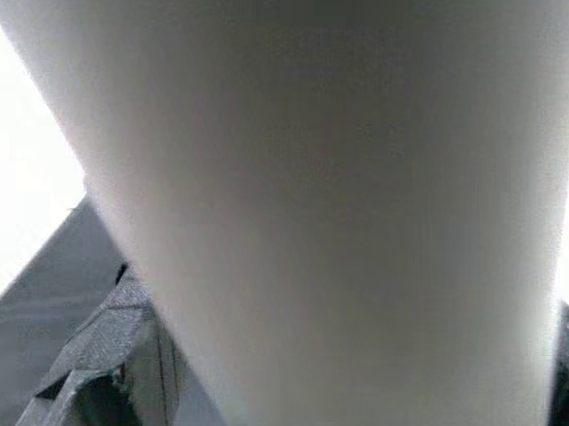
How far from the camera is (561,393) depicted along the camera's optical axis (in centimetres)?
6.1

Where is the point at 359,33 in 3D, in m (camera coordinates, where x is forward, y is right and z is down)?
(0.035, 0.006, -0.015)

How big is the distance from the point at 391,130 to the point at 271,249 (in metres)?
0.018

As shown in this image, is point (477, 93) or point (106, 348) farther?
point (106, 348)

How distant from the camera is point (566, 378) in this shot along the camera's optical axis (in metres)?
0.060

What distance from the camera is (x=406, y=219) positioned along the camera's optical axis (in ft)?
0.142

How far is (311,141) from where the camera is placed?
40 mm

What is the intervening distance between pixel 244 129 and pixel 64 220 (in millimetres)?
395

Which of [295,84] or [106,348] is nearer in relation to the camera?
[295,84]

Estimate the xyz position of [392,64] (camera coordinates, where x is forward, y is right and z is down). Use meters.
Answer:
(0.037, 0.009, -0.013)

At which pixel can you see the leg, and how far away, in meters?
(322, 167), 0.041 meters

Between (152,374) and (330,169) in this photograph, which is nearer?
(330,169)

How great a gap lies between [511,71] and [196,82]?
2.9 cm

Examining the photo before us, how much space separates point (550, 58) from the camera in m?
0.039

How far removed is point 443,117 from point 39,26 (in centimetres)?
4.2

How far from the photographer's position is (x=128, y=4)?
0.038m

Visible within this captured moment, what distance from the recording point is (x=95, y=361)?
0.061 meters

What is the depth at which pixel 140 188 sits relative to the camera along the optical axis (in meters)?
0.050
